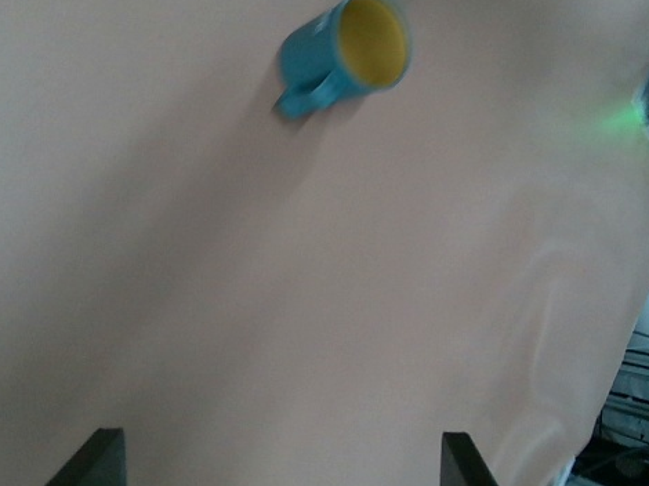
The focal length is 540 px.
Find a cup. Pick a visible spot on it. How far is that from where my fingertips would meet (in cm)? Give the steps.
Where the fingertips would meet: at (285, 441), depth: about 16.4 cm
Cup: at (365, 64), depth: about 48.1 cm
Forward = object depth - fingertip depth = 48.1 - 16.4 = 31.7 cm
Right of the fingertips: about 5.2 cm
Down from the fingertips: about -22.0 cm
Straight-line distance = sqrt(forward^2 + right^2 + down^2) = sqrt(31.7^2 + 5.2^2 + (-22.0)^2) = 38.9 cm
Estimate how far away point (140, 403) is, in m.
0.44
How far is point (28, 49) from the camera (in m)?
0.39
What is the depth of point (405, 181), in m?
0.59
